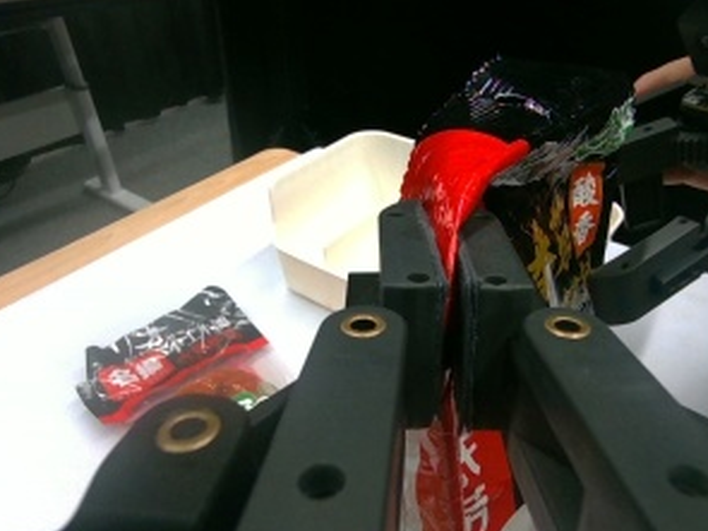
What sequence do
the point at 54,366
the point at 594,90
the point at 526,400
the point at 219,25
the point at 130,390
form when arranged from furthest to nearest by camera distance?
the point at 219,25, the point at 54,366, the point at 130,390, the point at 594,90, the point at 526,400

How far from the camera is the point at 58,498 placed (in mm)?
300

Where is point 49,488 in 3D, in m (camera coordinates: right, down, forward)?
(-0.169, 0.125, 0.305)

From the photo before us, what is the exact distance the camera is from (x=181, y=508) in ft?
0.16

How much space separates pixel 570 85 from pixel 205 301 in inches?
12.66

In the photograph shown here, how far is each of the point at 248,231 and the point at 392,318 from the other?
44.6cm

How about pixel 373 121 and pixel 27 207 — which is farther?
pixel 27 207

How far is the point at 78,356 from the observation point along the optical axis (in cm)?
38.5

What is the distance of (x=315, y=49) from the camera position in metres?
1.44

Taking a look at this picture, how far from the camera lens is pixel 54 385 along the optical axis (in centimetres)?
36.5

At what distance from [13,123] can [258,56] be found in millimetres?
761

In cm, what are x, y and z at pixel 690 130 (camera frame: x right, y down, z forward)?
(14.1, -5.7, 20.6)

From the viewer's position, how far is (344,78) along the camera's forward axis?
55.58 inches

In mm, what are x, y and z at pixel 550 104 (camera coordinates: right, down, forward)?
(49, -40, 126)

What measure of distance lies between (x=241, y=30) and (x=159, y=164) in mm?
843

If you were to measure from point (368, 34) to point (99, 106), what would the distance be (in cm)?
140.4

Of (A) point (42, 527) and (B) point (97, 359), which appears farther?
(B) point (97, 359)

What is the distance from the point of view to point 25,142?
164.4 cm

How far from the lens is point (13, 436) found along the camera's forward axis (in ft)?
1.10

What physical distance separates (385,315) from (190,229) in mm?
467

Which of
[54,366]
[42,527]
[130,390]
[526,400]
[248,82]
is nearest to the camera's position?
[526,400]

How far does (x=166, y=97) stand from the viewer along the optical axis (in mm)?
2388

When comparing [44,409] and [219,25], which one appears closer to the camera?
[44,409]
